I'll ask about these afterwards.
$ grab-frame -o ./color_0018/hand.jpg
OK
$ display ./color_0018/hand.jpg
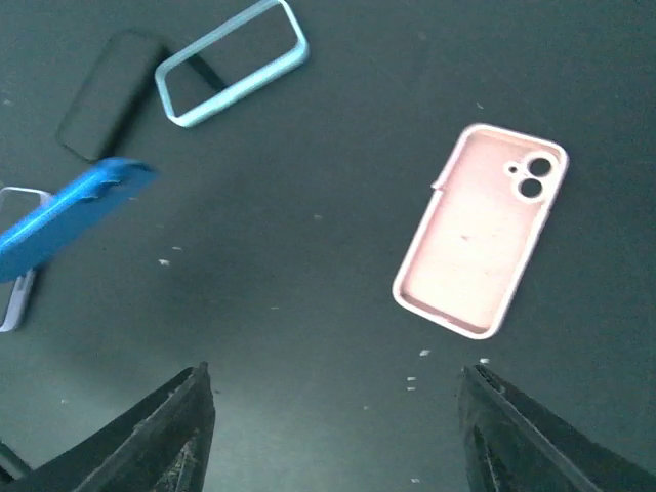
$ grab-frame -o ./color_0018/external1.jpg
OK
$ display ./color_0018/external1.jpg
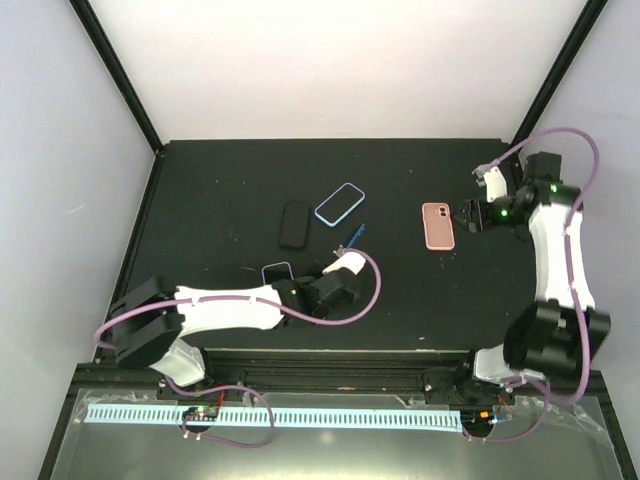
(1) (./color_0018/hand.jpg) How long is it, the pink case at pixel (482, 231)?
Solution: Approximately 15 centimeters.
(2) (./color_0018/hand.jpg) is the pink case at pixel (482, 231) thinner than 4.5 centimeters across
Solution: Nope.
